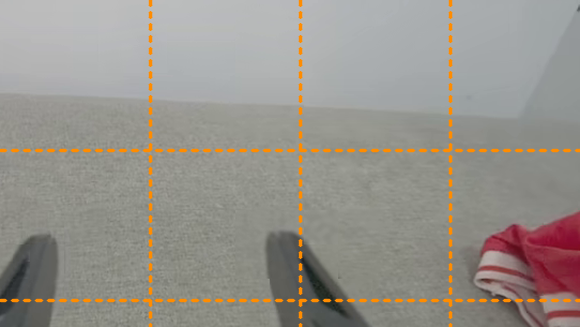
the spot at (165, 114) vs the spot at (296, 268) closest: the spot at (296, 268)
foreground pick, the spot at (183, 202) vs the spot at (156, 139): the spot at (183, 202)
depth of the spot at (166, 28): 57 cm
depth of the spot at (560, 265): 28 cm
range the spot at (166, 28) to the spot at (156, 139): 25 cm
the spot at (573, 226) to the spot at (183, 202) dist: 19 cm
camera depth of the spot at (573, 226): 29 cm
